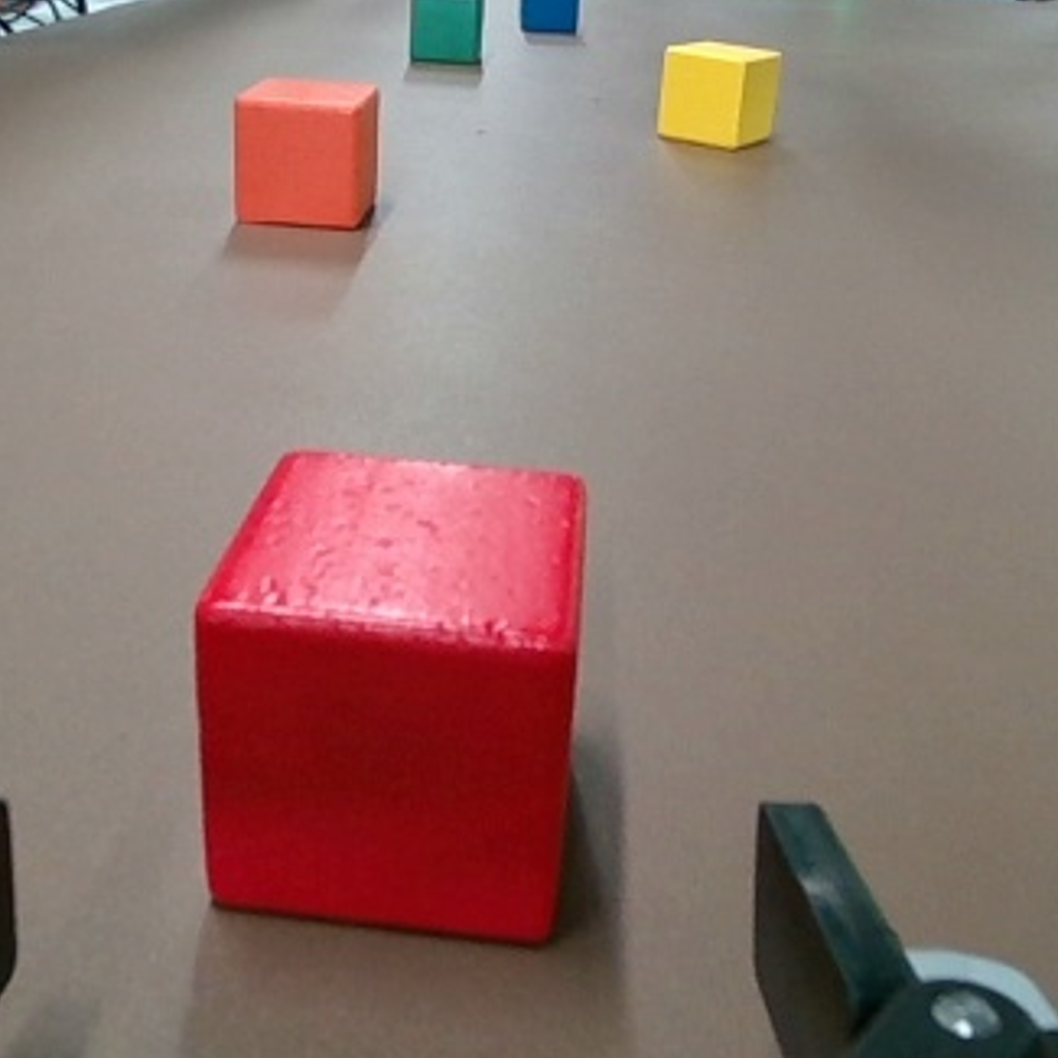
In comparison to the orange cube seen at x=301, y=131, how is the green cube seen at x=444, y=14 placed relative to the camera: farther or closer?
A: farther
B: closer
A: farther
Please say whether the red block seen at x=385, y=616 is narrow enough for gripper fingers that open to 9.6 cm.
A: No
B: Yes
B: Yes
When the red block seen at x=385, y=616 is moved to the green cube seen at x=444, y=14, is the motion up or down in the image?
A: down
B: up
B: up
Which vertical direction in the frame gets the orange cube seen at x=301, y=131 over to the red block seen at x=385, y=616?
A: down
B: up
A: down
Using the red block seen at x=385, y=616 as the baseline, is the orange cube seen at x=301, y=131 farther from the camera or closer to it?
A: farther
B: closer
A: farther
